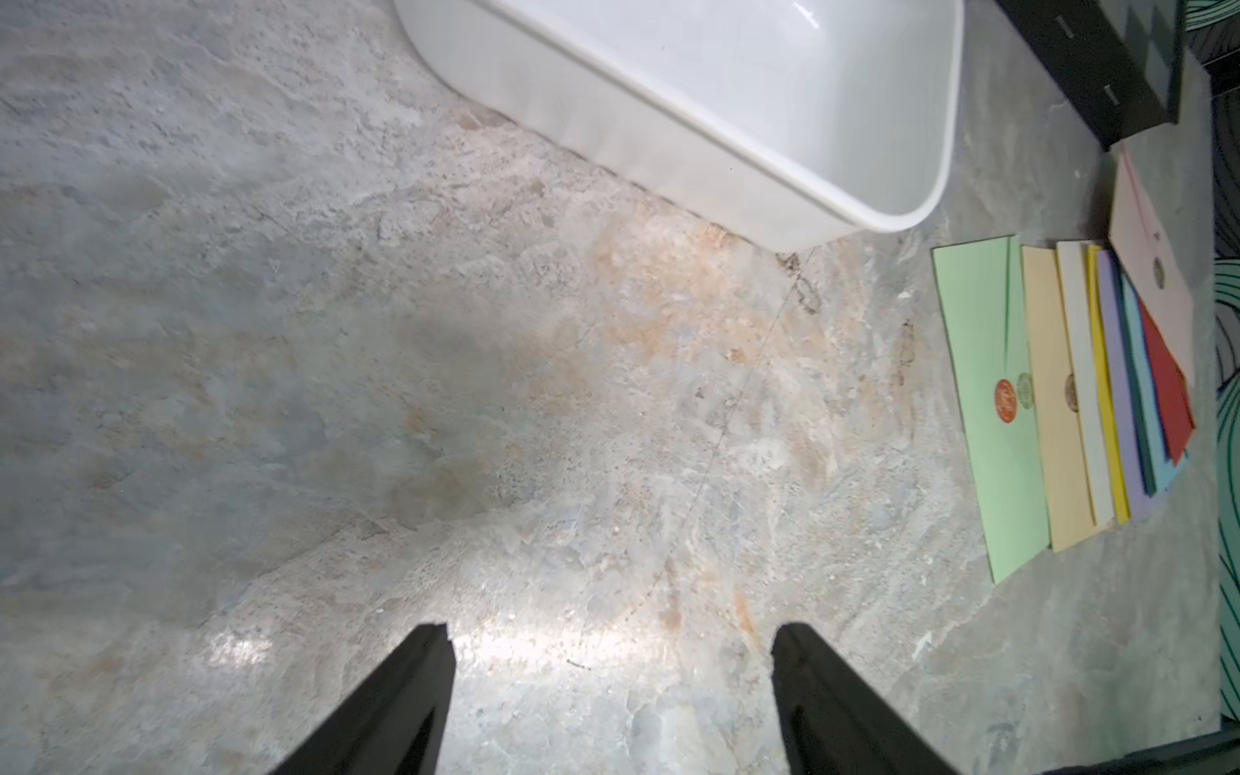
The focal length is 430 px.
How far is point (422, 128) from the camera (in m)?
0.167
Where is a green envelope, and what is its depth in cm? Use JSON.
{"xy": [979, 272], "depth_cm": 30.7}
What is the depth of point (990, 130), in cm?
32.2
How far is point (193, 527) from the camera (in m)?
0.136
